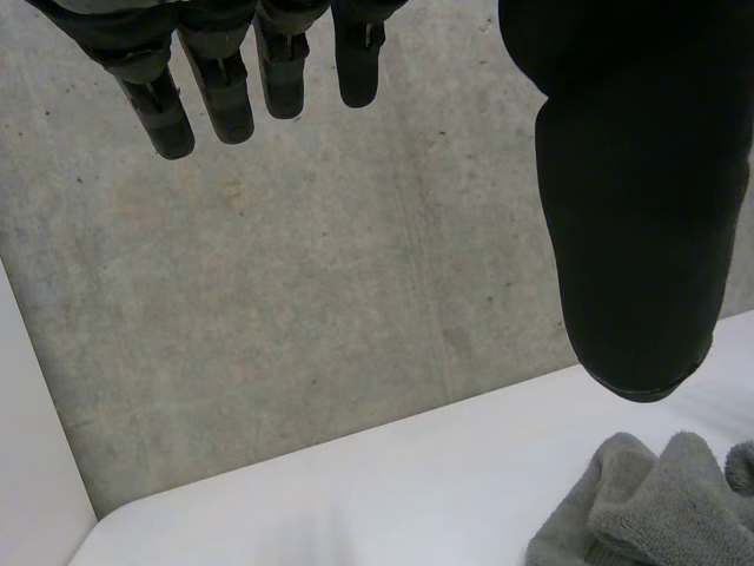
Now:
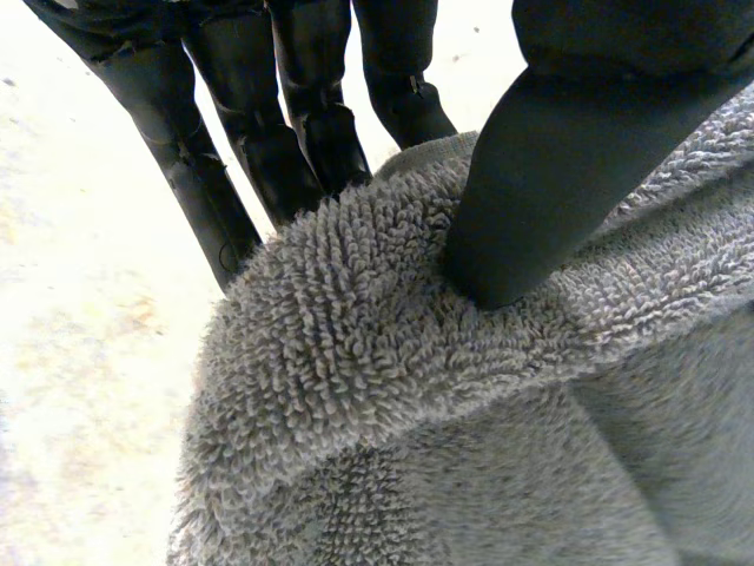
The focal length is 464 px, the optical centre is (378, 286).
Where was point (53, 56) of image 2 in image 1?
out of view
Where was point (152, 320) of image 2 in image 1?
[238, 200]
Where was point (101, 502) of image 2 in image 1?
[172, 345]
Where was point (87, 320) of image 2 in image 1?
[183, 189]
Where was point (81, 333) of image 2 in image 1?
[176, 199]
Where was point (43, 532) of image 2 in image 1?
[124, 356]
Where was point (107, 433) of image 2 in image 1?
[185, 289]
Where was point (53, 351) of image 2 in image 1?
[151, 210]
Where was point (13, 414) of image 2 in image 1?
[112, 256]
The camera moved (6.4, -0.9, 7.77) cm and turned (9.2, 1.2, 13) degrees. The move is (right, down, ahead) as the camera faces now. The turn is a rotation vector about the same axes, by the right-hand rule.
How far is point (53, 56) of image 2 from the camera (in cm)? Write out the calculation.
In image 1: out of view, so can't triangulate
Estimated depth ≈ 59.5 cm
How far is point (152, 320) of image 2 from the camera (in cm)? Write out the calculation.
In image 1: (238, 200)
Lens distortion: small
With the camera's turn undone = (238, 200) rotated by (-9.2, -1.2, -13) degrees = (222, 309)
Disparity in x = 222 - 152 = 70 px
Pixels from centre = 222 - 378 = -156 px
Depth = (focal length · move right - pixels from centre · move ahead) / disparity = (464 · 6.4 - (-156) · 7.77) / 70 = (2969.6 - (-1212.12)) / 70 = 4181.72 / 70 = 59.7 cm
